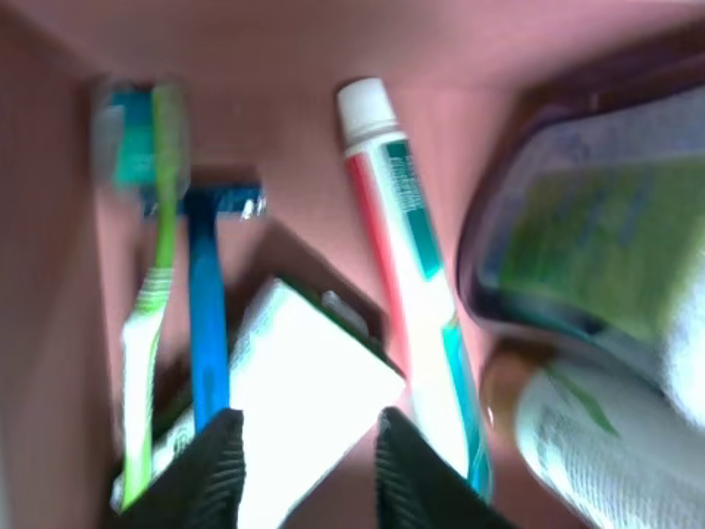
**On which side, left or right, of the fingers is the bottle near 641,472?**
Right.

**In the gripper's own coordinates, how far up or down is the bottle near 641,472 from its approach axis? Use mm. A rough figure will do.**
25mm down.

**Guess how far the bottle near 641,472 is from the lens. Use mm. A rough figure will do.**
About 116mm.

